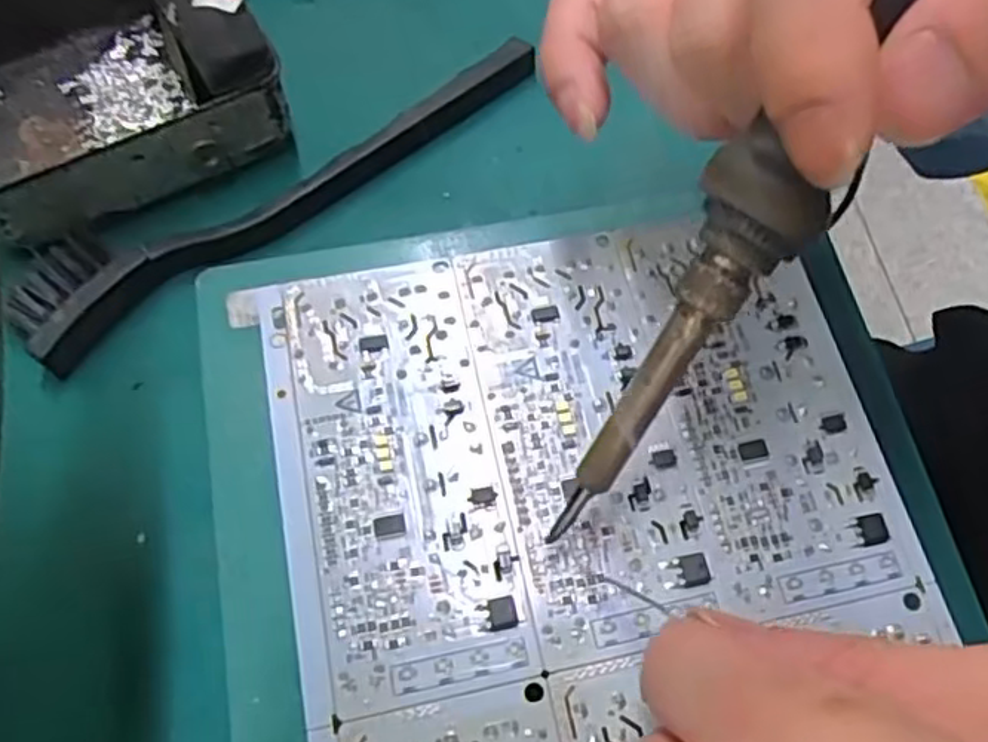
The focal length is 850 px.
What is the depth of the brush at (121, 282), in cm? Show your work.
Edges: (28, 352), (514, 40)
Real size across the view ≈ 16.8 cm
Size in the image = √((514 − 28)² + (352 − 40)²) = 578 px
Distance from the camera = focal length × real size ÷ size in the image = 850 × 16.8 ÷ 578 = 24.7 cm
